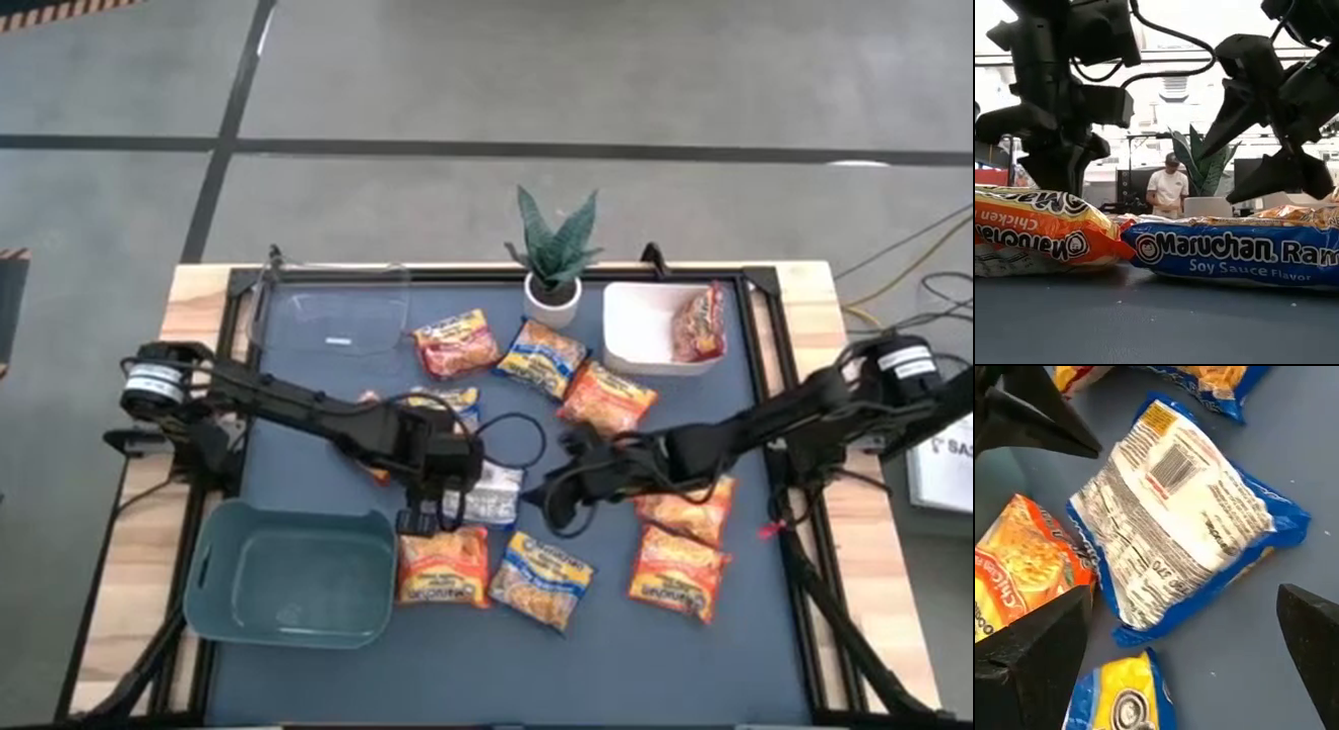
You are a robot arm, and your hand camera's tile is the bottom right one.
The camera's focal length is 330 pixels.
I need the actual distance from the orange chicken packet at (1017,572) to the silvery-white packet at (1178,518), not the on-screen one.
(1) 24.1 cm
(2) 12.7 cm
2
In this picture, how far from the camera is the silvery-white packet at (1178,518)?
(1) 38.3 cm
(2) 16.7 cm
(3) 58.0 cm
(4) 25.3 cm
2
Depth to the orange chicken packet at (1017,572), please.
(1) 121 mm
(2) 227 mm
2
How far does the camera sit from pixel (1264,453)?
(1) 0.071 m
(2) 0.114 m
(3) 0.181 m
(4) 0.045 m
3
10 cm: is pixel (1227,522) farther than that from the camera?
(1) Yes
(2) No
1
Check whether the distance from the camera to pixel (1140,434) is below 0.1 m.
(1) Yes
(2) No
2
